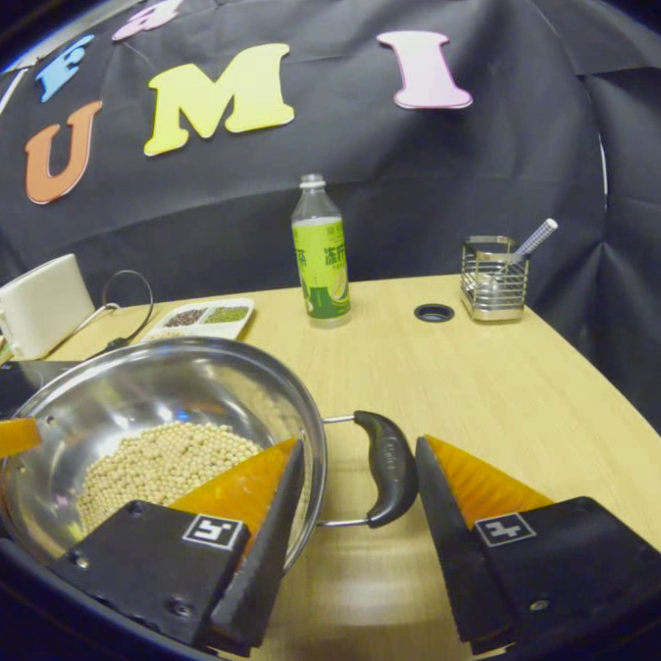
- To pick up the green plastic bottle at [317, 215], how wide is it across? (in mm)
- 60 mm wide.
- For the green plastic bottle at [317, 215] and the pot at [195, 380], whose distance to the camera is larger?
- Farther: the green plastic bottle
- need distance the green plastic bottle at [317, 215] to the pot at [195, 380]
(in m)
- The distance is about 0.241 m.
